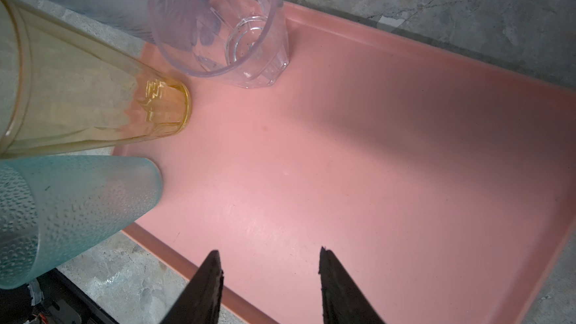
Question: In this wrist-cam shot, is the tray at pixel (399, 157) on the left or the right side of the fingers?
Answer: right

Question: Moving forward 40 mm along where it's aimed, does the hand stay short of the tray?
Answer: Yep.

